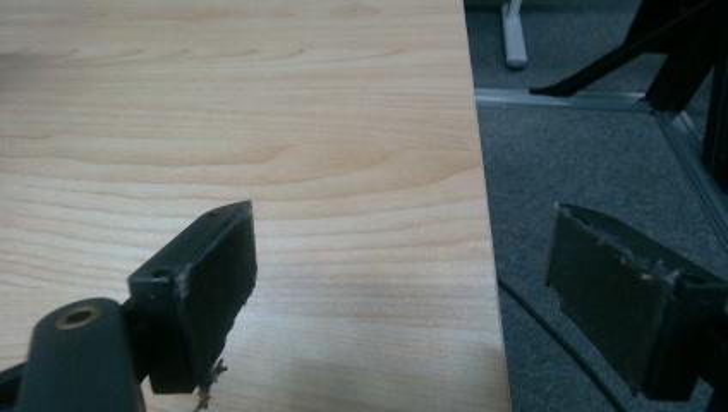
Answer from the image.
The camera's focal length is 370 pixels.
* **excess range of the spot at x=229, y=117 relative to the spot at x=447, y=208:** 0.049 m
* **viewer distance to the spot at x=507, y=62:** 1.280 m
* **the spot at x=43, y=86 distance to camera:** 0.237 m
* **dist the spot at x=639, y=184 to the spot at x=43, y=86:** 1.148 m
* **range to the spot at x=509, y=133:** 1.096 m
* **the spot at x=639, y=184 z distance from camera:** 0.942 m
